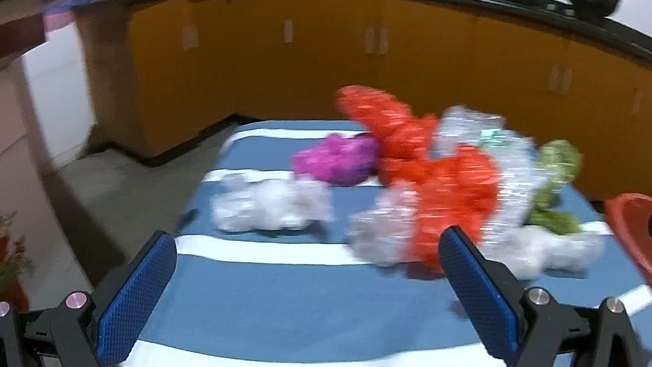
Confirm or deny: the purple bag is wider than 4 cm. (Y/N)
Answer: Y.
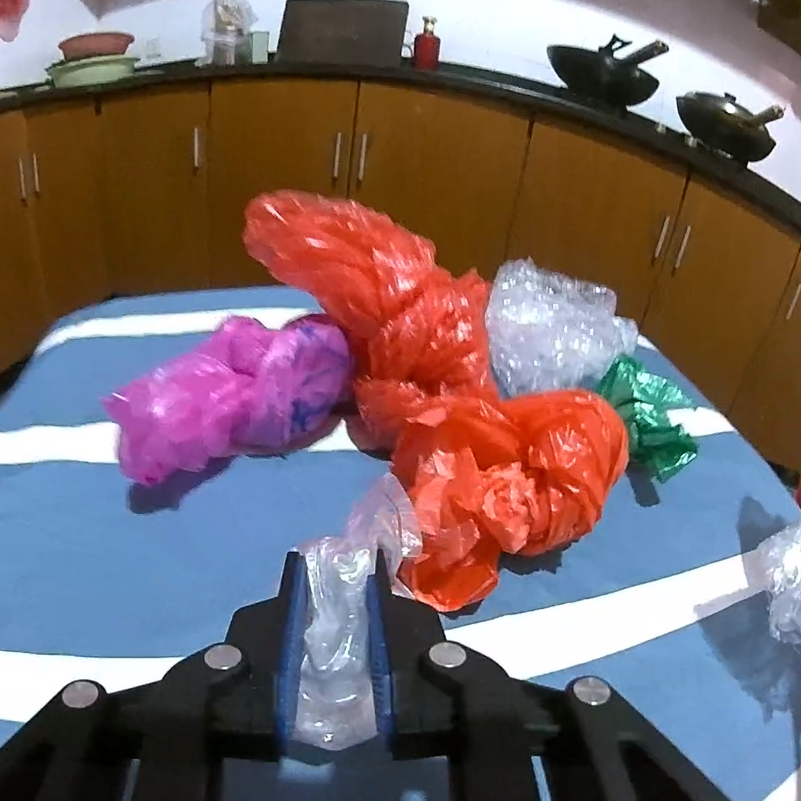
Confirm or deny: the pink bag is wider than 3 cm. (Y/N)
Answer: Y.
